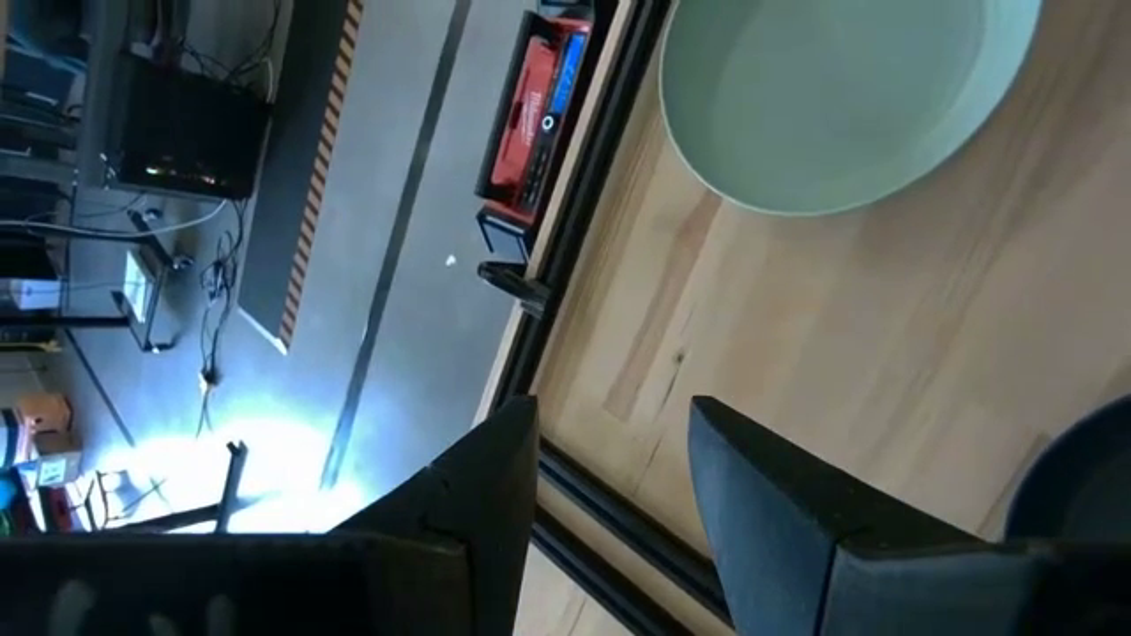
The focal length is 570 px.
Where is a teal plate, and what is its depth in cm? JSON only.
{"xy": [826, 94], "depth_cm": 34.8}
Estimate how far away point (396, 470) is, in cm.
202.8
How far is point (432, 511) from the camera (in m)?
0.062
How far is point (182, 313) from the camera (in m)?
3.147
